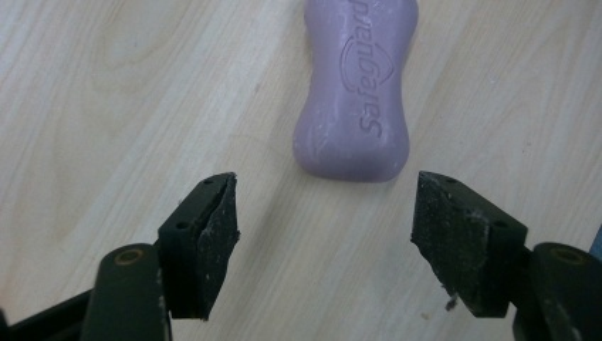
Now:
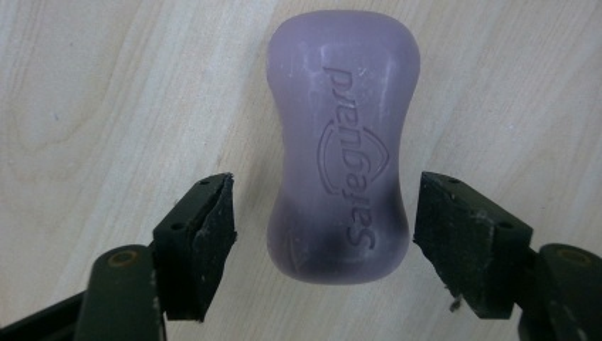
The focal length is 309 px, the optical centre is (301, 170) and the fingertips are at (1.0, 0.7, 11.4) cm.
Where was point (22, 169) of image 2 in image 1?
[100, 82]
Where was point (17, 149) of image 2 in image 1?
[101, 66]
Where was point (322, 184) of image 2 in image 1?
[342, 83]
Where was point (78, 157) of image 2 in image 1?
[146, 75]
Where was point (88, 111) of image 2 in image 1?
[161, 41]
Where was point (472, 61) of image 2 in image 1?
[459, 29]
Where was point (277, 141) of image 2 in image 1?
[304, 76]
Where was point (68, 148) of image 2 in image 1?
[140, 68]
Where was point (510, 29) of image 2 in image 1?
[488, 8]
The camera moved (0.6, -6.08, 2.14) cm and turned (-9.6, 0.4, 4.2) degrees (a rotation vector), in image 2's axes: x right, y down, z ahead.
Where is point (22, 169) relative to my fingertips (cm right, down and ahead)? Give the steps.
Match in image 1: (100, 82)
Lens distortion: small
Corrected for the turn = (100, 82) rotated by (9.6, -0.4, -4.2) degrees = (76, 39)
Shift in y = 39 - 169 = -130 px
Pixels from centre = 39 - 170 = -131 px
Depth = (focal length * move down - pixels from centre * move ahead) / shift = (309 * (-6.08) - (-131) * 2.14) / (-130) = (-1878.72 - (-280.34)) / (-130) = -1598.38 / (-130) = 12.3 cm
Right of the camera = (x - centre x) * depth / focal length = (22 - 301) * 12.3 / 309 = -11.1 cm
Down from the camera = (y - centre y) * depth / focal length = (169 - 170) * 12.3 / 309 = 0.0 cm
From the fingertips = (right, down, depth) - fingertips = (-11.1, 0.0, 12.3) - (1.0, 0.7, 11.4) = (-12.1, -0.7, 0.9) cm
Between the fingers? no
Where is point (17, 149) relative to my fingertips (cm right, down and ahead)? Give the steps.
Match in image 1: (101, 66)
Lens distortion: small
Corrected for the turn = (101, 66) rotated by (9.6, -0.4, -4.2) degrees = (74, 20)
Shift in y = 20 - 149 = -129 px
Pixels from centre = 20 - 170 = -150 px
Depth = (focal length * move down - pixels from centre * move ahead) / shift = (309 * (-6.08) - (-150) * 2.14) / (-129) = (-1878.72 - (-321)) / (-129) = -1557.72 / (-129) = 12.1 cm
Right of the camera = (x - centre x) * depth / focal length = (17 - 301) * 12.1 / 309 = -11.1 cm
Down from the camera = (y - centre y) * depth / focal length = (149 - 170) * 12.1 / 309 = -0.8 cm
From the fingertips = (right, down, depth) - fingertips = (-11.1, -0.8, 12.1) - (1.0, 0.7, 11.4) = (-12.1, -1.5, 0.7) cm
Between the fingers? no
